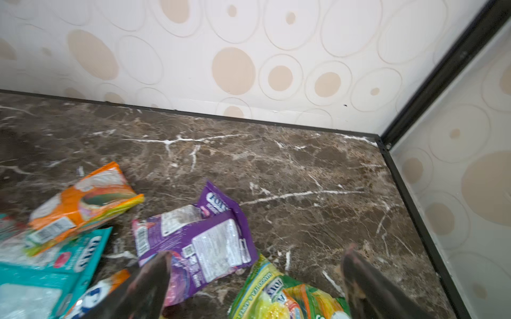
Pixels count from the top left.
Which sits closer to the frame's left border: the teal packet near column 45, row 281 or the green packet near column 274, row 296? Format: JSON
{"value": "the teal packet"}
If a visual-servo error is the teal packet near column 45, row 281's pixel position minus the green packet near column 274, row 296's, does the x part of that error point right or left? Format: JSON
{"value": "left"}
